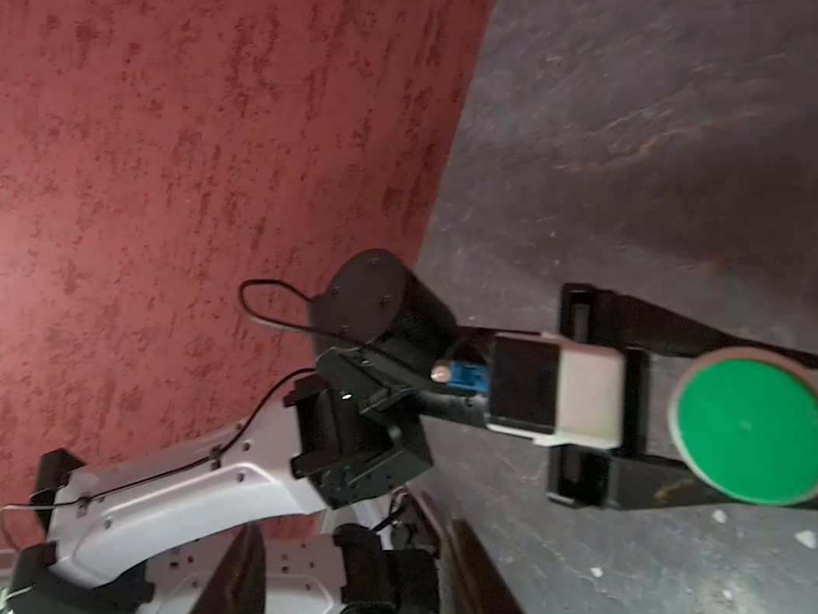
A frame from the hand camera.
Should the end effector go left or right so it's aligned with the green cap?
A. left
B. right
Answer: B. right
how far forward must the claw go to be level with the green cap
A. 0.093 m
B. 0.040 m
C. 0.061 m
Answer: C. 0.061 m
